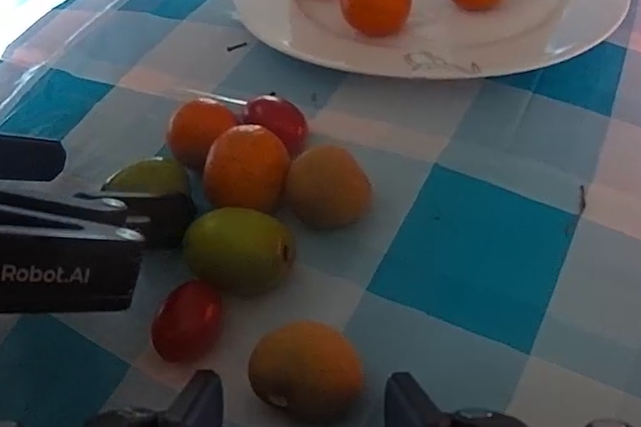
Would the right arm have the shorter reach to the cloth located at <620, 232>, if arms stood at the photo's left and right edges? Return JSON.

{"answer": "yes"}

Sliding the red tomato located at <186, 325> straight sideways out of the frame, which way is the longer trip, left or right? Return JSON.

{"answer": "right"}

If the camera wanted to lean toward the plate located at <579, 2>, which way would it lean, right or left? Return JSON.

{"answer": "right"}

